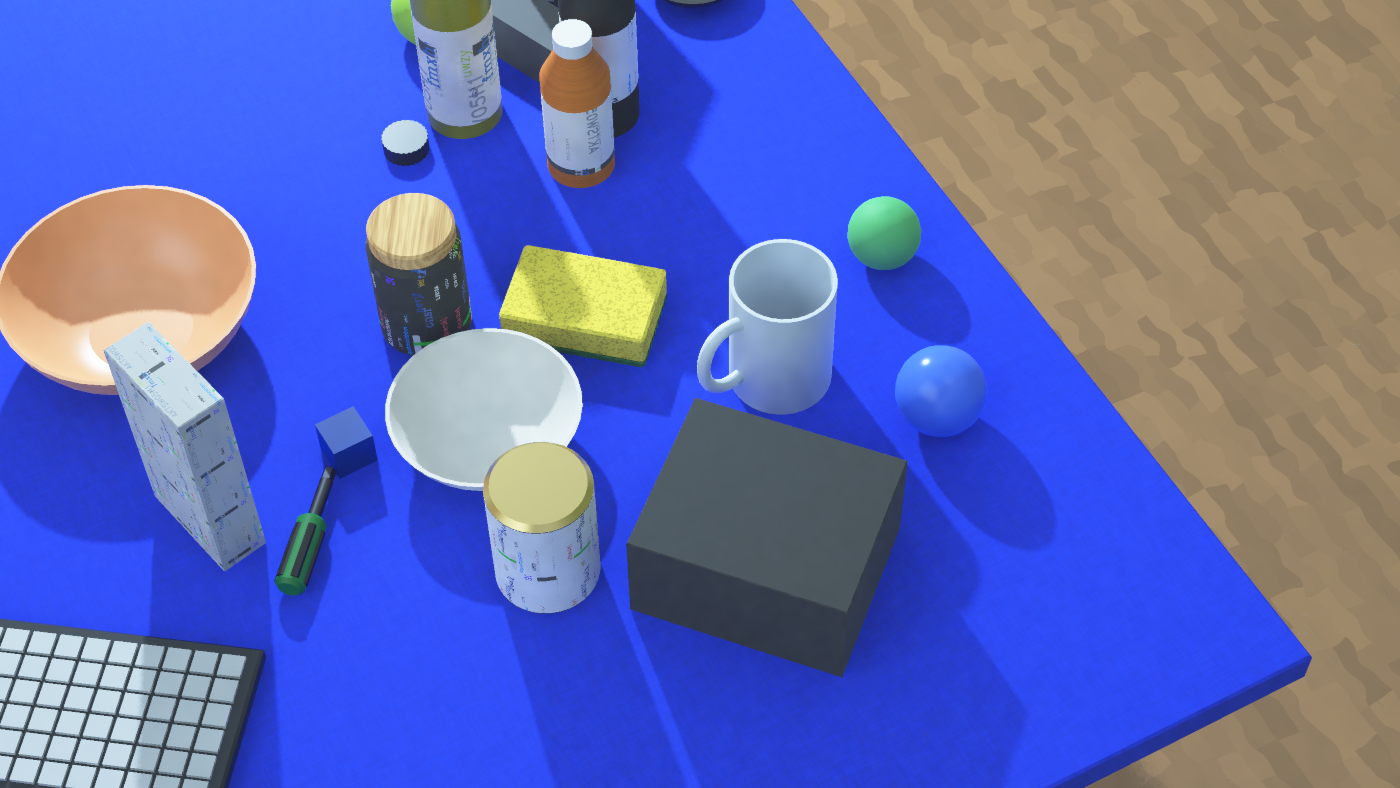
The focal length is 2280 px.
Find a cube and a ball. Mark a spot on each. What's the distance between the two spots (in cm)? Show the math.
Cube: at (346, 442), depth ≈ 163.5 cm
Ball: at (884, 233), depth ≈ 172.5 cm
Offset across the image ≈ 42.4 cm
Depth offset = 172.5 - 163.5 = 9.0 cm
Straight-line distance = sqrt(offset across the image^2 + depth offset^2) = sqrt(42.4^2 + 9.0^2) = 43.3 cm
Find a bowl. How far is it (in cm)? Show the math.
Location: (480, 403)
Opposite edges: (396, 448), (565, 360)
Apparent size = sqrt((565 - 396)^2 + (448 - 360)^2) = 191 px
True size ≈ 14.0 cm
Depth = focal length * true size / apparent size = 2280 * 14.0 / 191 = 167.1 cm
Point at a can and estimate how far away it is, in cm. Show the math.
Location: (543, 526)
Opposite edges: (490, 535), (596, 520)
Apparent size = sqrt((596 - 490)^2 + (535 - 520)^2) = 107 px
True size ≈ 7.1 cm
Depth = focal length * true size / apparent size = 2280 * 7.1 / 107 = 151.3 cm
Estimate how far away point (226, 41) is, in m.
1.924
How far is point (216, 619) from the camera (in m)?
1.584
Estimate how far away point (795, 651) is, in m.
1.547
